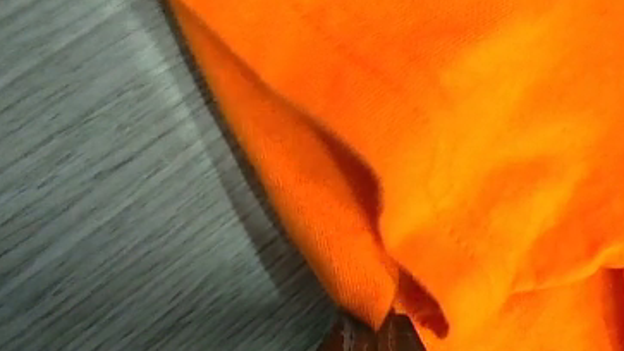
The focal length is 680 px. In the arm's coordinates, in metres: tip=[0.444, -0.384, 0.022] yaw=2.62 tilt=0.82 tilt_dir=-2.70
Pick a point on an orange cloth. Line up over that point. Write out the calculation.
Orange cloth: pixel (509, 57)
Spot straight below the gripper: (359, 313)
Offset right in the image: about 0.035 m
Offset up in the image: about 0.057 m
Image right, in the arm's axes = (cos(yaw), sin(yaw)) = (cos(2.62), sin(2.62)) = (-0.867, 0.498)
Image up, in the arm's axes = (-sin(yaw), cos(yaw)) = (-0.498, -0.867)
Move = offset right * image right + offset up * image up = 0.035 * (-0.867, 0.498) + 0.057 * (-0.498, -0.867) = (-0.059, -0.032) m
New position = tip + move = (0.444, -0.384) + (-0.059, -0.032) = (0.385, -0.416) m
Length of the move = sqrt((-0.059)^2 + (-0.032)^2) = 0.067 m
Lined up already (within 0.02 m)? 0.067 >= 0.02, so no
